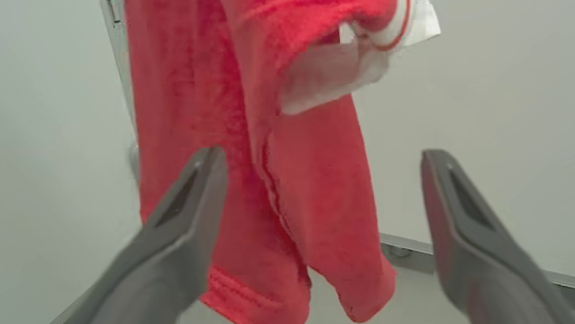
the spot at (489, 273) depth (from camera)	76 mm
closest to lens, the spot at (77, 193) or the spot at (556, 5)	the spot at (556, 5)
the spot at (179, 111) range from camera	163 mm
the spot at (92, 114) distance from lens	693 mm
